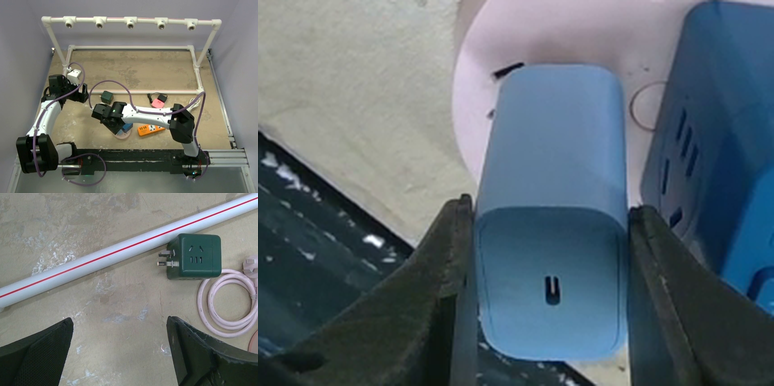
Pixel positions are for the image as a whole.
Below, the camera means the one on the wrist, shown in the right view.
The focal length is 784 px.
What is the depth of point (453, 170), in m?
0.231
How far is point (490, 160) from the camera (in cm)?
14.4
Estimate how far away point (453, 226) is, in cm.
12.8
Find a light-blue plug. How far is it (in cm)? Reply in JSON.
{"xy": [557, 150], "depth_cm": 14.2}
